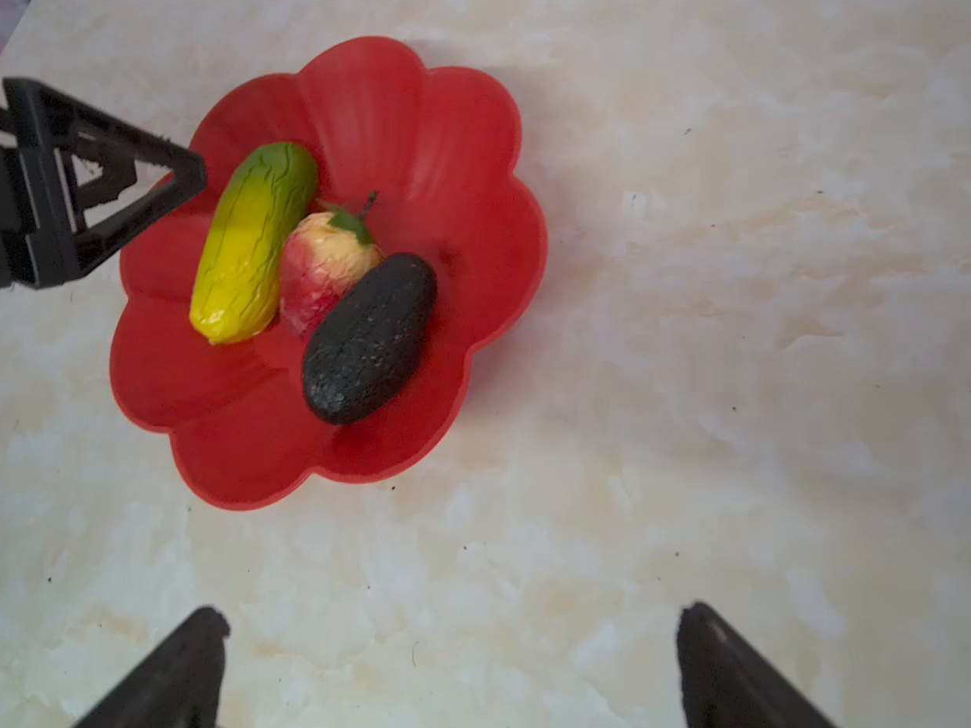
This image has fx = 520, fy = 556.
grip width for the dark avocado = 0.05 m
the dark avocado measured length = 0.09 m
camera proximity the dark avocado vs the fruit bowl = the dark avocado
